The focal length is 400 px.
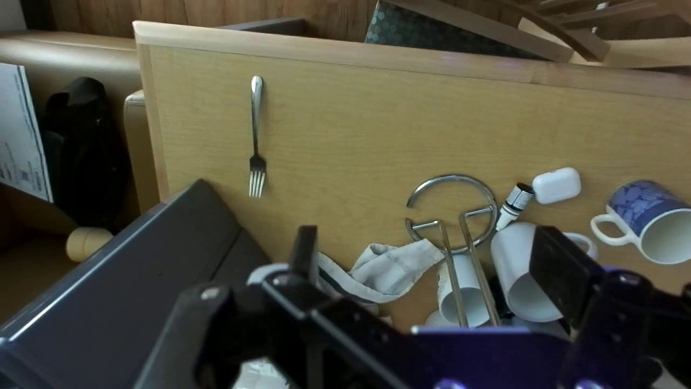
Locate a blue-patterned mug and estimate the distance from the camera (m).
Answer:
[648,207], 0.502 m

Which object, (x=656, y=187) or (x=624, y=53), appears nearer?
(x=656, y=187)

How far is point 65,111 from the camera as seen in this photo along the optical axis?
91.2 centimetres

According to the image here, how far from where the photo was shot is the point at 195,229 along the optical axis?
555 millimetres

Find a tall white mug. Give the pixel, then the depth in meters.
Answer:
(516,253), 0.545 meters

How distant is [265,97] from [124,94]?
0.592 metres

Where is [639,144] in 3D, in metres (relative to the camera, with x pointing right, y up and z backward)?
(0.387, 0.069, -0.526)

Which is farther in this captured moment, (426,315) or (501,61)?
(426,315)

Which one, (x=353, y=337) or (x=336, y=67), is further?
(x=336, y=67)

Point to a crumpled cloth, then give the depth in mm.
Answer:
[392,269], 618 mm

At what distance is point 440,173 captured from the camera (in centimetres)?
57.4

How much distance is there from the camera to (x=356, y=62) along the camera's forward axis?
20.00 inches

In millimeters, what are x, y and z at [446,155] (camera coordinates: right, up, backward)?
(138, 58, -559)

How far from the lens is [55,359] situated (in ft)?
1.104

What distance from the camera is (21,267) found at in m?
1.090

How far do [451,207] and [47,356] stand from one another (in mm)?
499

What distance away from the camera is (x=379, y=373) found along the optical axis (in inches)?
2.96

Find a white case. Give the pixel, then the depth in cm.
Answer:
(557,185), 54.5 cm

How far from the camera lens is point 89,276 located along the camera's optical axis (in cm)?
39.2

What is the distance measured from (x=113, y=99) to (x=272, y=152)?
0.612 m

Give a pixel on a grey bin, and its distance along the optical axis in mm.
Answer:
[146,281], 449 mm

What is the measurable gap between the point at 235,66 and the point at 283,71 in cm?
6.5

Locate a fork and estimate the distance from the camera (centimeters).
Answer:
(256, 125), 55.9 centimeters
